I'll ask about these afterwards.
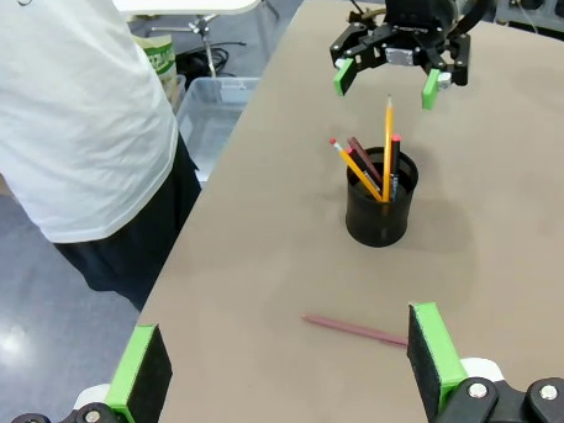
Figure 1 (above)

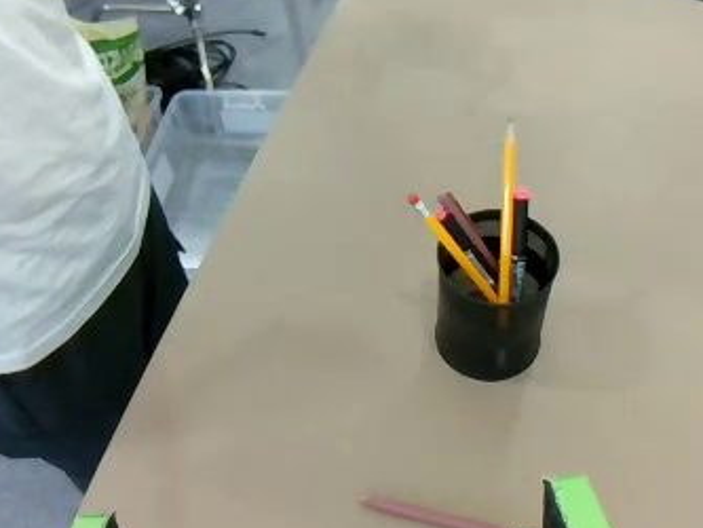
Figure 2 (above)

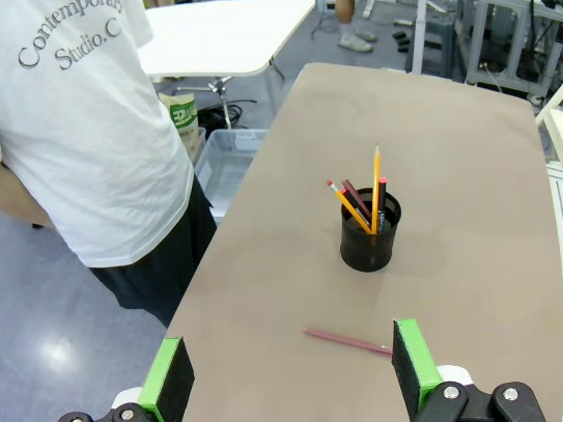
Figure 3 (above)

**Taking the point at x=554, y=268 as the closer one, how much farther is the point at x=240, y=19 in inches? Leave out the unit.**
28.2

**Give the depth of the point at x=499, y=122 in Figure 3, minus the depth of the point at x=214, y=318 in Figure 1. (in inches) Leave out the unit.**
8.2

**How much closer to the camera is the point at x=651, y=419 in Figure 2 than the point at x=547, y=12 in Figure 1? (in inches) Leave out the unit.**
58.0

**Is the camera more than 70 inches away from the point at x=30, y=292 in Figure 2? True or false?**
false

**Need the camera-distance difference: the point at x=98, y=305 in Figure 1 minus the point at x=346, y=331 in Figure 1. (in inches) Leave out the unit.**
42.9

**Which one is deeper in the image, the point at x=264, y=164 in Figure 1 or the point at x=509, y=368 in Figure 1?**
point at x=264, y=164 in Figure 1

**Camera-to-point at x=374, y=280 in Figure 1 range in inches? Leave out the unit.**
21.2

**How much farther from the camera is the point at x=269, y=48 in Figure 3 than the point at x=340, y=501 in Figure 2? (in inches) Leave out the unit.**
20.7

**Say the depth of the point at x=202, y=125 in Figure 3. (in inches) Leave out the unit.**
89.4

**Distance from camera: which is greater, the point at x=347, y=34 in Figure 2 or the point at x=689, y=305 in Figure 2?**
point at x=347, y=34 in Figure 2

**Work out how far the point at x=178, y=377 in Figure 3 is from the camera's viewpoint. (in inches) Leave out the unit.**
5.1

